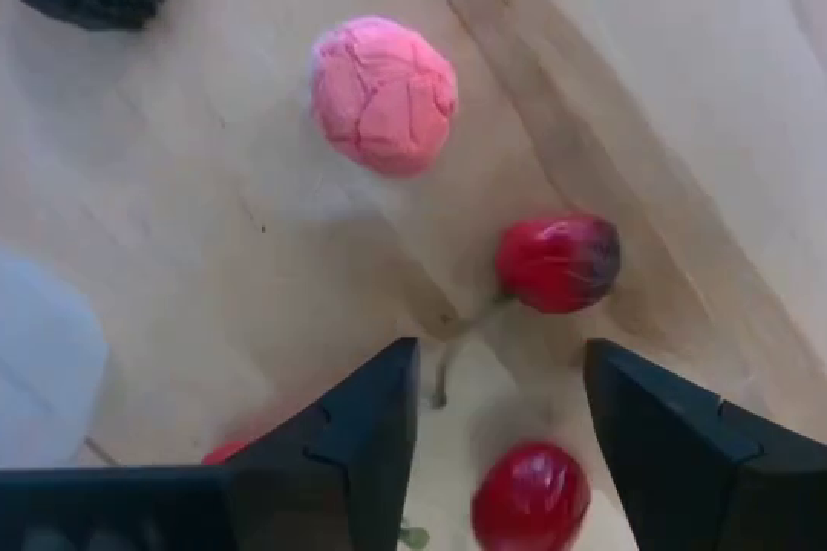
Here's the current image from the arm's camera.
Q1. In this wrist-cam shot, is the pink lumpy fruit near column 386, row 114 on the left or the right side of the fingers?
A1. Left.

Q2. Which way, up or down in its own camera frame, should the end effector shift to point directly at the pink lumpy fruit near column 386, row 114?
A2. Up.

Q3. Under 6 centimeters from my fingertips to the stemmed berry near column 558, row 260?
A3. Yes.

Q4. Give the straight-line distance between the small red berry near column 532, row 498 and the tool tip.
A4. 3 centimeters.

